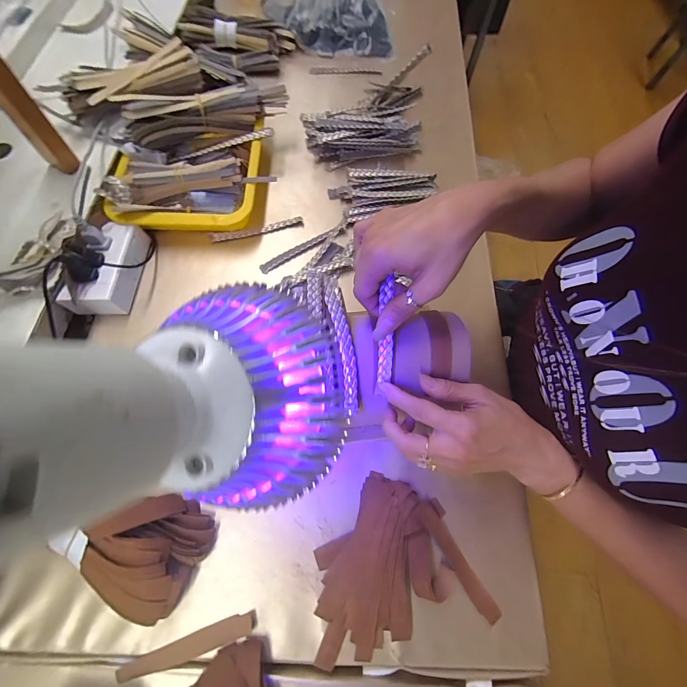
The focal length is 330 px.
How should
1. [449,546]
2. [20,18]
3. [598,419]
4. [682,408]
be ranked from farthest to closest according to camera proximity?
[20,18] → [449,546] → [598,419] → [682,408]

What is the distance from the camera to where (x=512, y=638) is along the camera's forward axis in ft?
1.005

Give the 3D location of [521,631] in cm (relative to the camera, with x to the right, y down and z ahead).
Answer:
(16.9, 27.3, 30.9)

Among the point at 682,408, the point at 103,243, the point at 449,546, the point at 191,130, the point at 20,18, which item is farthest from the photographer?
the point at 20,18

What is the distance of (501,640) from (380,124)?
0.646 meters

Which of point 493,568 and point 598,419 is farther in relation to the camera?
point 493,568

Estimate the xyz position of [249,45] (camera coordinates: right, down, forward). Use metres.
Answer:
(-0.175, -0.553, 0.606)

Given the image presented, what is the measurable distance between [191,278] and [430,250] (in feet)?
1.141

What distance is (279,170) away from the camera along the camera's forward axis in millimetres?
512

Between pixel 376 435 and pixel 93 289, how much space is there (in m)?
0.380

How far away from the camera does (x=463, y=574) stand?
32.7 cm

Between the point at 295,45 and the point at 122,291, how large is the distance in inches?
22.32

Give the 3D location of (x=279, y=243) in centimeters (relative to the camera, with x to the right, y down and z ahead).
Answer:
(-9.5, -14.7, 48.0)

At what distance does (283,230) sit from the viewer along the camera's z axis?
1.564 feet

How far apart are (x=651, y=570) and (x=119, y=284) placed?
0.619 meters

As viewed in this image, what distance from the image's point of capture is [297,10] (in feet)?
2.046

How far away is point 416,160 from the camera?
0.536 m

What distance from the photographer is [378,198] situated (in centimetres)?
47.8

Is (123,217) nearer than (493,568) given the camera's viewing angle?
No

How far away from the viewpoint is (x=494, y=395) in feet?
0.944

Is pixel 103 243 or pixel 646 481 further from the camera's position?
pixel 103 243

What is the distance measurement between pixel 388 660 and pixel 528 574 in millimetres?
160

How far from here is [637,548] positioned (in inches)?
11.32
